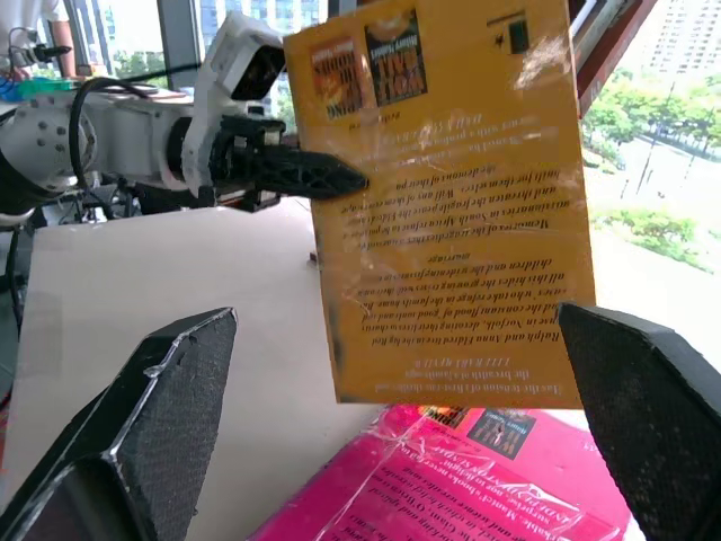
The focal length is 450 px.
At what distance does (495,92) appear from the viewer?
20.8 centimetres

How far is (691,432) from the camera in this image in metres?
0.061

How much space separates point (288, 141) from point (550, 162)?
0.155 m

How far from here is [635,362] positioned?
7.3 cm

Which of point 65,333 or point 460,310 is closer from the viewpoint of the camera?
point 460,310

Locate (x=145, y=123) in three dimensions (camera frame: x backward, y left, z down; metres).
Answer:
(-0.297, 0.139, -0.099)

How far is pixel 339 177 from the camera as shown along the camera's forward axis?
24.4cm

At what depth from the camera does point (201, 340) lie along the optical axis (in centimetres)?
8.2

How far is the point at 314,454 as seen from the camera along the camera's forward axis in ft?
0.920

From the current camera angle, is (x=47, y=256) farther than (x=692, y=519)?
Yes

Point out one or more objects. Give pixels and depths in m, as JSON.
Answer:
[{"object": "book", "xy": [450, 192], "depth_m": 0.225}]

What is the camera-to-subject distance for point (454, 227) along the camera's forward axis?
8.95 inches

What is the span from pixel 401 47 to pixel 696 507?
0.710 feet

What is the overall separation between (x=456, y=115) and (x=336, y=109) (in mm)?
66

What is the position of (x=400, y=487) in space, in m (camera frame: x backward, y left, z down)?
(-0.233, -0.024, 0.113)

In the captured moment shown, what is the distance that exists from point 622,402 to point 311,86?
22.2 cm

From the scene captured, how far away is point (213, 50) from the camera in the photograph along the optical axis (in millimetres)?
255
